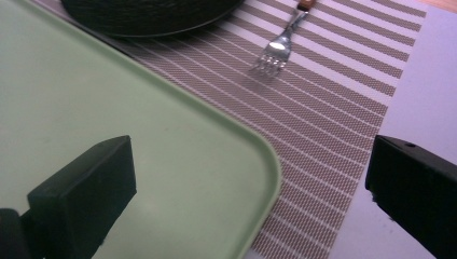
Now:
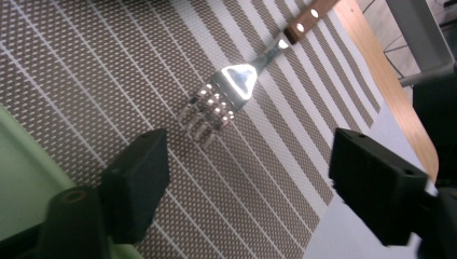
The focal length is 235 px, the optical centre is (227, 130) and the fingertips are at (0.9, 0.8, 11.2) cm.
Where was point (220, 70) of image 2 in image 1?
[265, 47]
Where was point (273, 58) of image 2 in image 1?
[297, 26]
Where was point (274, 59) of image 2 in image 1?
[299, 26]
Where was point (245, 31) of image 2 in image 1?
[273, 22]
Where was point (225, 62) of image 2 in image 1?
[267, 42]
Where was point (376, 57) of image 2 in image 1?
out of view
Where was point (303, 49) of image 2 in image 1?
[320, 10]
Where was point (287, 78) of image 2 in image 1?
[314, 32]
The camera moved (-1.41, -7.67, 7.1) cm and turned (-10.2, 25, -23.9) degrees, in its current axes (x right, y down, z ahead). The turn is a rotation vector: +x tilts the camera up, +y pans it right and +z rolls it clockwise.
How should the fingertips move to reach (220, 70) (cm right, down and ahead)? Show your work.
Same point in image 1: (265, 47)
Lens distortion: small
Without the rotation = (265, 47) rotated by (10.2, -25, 23.9) degrees = (205, 1)
Parallax in y = 1 - 70 = -69 px
Pixels from centre = 1 - 130 = -129 px
Depth = (focal length * move down - pixels from centre * move ahead) / parallax = (235 * (-7.67) - (-129) * 7.1) / (-69) = (-1802.45 - (-915.9)) / (-69) = -886.55 / (-69) = 12.8 cm
Right of the camera = (x - centre x) * depth / focal length = (220 - 227) * 12.8 / 235 = -0.4 cm
Down from the camera = (y - centre y) * depth / focal length = (70 - 130) * 12.8 / 235 = -3.3 cm
Offset = (right, down, depth) - fingertips = (-0.4, -3.3, 12.8) - (0.9, 0.8, 11.2) = (-1.3, -4.1, 1.6) cm
Between the fingers? no
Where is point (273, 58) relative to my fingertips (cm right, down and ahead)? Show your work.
Same point in image 1: (297, 26)
Lens distortion: small
Without the rotation = (297, 26) rotated by (10.2, -25, 23.9) degrees = (242, 0)
Parallax in y = 0 - 58 = -58 px
Pixels from centre = 0 - 130 = -130 px
Depth = (focal length * move down - pixels from centre * move ahead) / parallax = (235 * (-7.67) - (-130) * 7.1) / (-58) = (-1802.45 - (-923)) / (-58) = -879.45 / (-58) = 15.2 cm
Right of the camera = (x - centre x) * depth / focal length = (273 - 227) * 15.2 / 235 = 3.0 cm
Down from the camera = (y - centre y) * depth / focal length = (58 - 130) * 15.2 / 235 = -4.7 cm
Offset = (right, down, depth) - fingertips = (3.0, -4.7, 15.2) - (0.9, 0.8, 11.2) = (2.1, -5.5, 4.0) cm
Between the fingers? no
